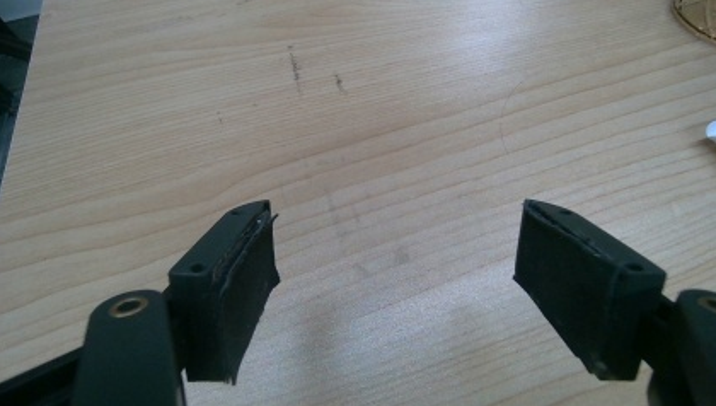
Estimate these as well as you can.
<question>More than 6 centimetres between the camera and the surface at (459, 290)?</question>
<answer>Yep.</answer>
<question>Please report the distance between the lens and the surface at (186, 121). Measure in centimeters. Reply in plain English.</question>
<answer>It's 19 centimetres away.</answer>
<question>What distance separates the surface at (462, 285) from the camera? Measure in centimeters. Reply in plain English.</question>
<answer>Depth: 14 centimetres.</answer>
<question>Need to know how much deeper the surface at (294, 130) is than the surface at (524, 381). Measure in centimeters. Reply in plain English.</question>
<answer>My estimate is 6 centimetres.</answer>
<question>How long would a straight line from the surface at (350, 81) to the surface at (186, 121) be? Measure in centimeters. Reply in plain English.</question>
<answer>~9 centimetres</answer>
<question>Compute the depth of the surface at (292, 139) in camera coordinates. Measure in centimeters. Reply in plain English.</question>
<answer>That's 18 centimetres.</answer>
